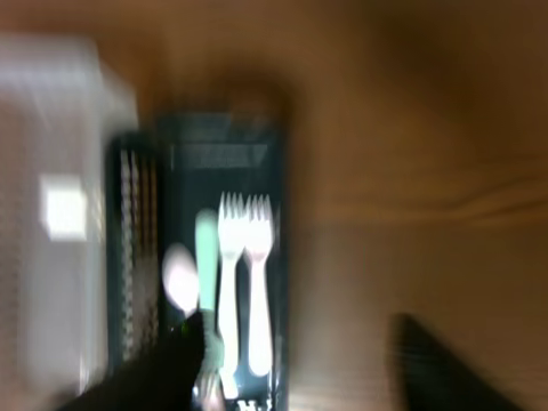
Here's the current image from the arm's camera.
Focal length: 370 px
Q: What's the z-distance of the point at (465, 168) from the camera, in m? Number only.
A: 0.344
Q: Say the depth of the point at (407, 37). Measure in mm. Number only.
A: 349
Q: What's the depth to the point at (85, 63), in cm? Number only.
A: 37.6
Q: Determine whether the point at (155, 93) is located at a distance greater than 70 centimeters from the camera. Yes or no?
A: no
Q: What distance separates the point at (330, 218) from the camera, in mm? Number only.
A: 356
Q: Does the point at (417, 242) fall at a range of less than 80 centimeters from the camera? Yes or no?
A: yes
